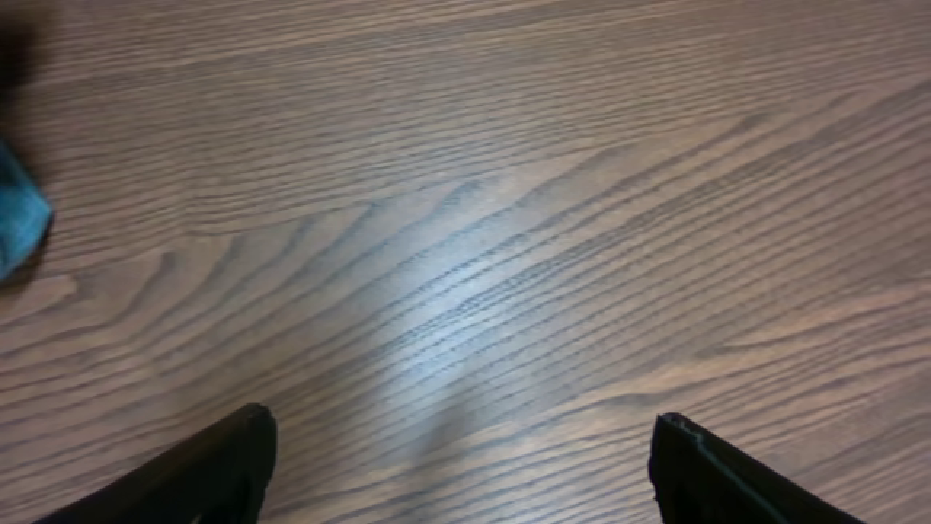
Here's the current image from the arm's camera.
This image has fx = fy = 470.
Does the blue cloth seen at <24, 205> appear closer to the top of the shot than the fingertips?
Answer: Yes.
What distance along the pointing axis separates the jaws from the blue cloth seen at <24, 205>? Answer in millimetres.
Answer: The blue cloth seen at <24, 205> is 116mm ahead.
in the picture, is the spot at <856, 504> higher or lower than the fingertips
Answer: In the picture, the spot at <856, 504> appears lower than the fingertips.
